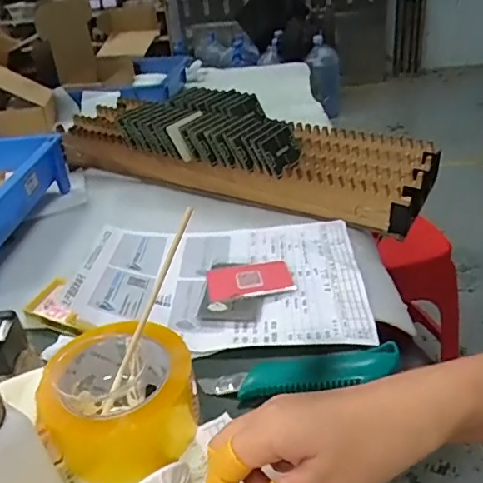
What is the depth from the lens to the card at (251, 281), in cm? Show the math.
Edge pixels: (206, 286), (291, 272)
Physical size across the view ≈ 8.9 cm
Apparent size = √((291 - 206)² + (286 - 272)²) = 86 px
Focal length ≈ 520 px
Distance from the camera = focal length × physical size / apparent size = 520 × 8.9 / 86 = 53.8 cm
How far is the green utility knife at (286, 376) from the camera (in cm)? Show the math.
Edge pixels: (202, 392), (400, 354)
Physical size across the view ≈ 16.4 cm
Apparent size = √((400 - 202)² + (392 - 354)²) = 202 px
Distance from the camera = focal length × physical size / apparent size = 520 × 16.4 / 202 = 42.2 cm
